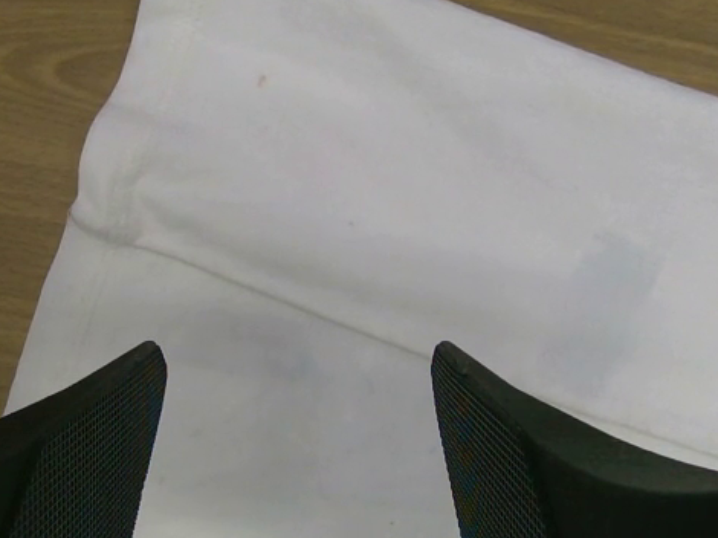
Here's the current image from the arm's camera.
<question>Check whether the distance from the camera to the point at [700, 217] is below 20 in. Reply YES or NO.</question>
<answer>YES</answer>
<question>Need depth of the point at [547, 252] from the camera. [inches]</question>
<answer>Roughly 9.1 in from the viewpoint.</answer>
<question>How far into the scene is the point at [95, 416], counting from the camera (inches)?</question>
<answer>It's roughly 4.0 in from the lens.</answer>
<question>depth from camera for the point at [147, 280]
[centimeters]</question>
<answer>It's 22.4 cm away.</answer>
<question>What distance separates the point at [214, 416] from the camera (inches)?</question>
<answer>It's about 8.9 in away.</answer>
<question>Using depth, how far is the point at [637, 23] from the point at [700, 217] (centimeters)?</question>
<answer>About 7.8 cm.</answer>
